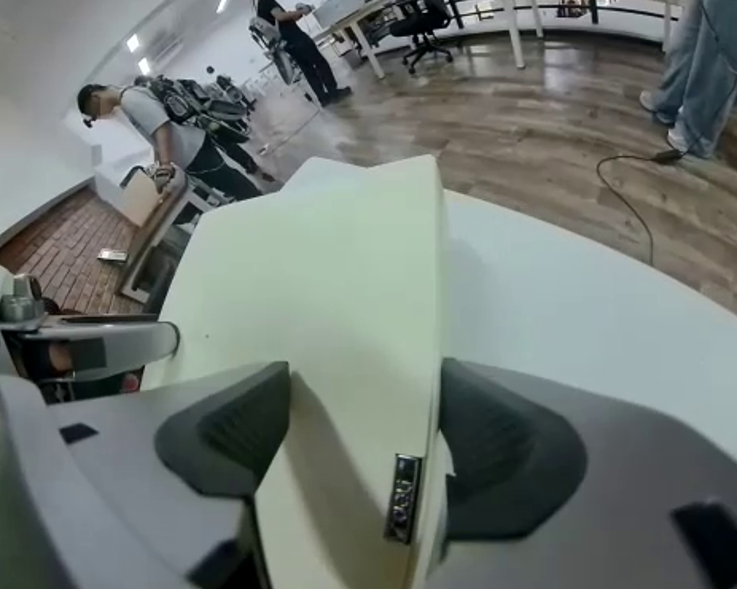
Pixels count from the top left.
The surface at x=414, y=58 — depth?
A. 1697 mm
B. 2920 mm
A.
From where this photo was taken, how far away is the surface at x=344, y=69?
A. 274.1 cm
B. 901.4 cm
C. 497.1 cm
A.
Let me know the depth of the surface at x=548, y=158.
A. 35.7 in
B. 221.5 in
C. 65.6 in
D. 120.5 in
A.
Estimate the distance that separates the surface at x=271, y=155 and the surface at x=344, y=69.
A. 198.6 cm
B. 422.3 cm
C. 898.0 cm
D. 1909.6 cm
A.
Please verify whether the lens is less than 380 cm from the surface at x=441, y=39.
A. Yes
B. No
A.
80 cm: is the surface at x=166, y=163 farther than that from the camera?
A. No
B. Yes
B.
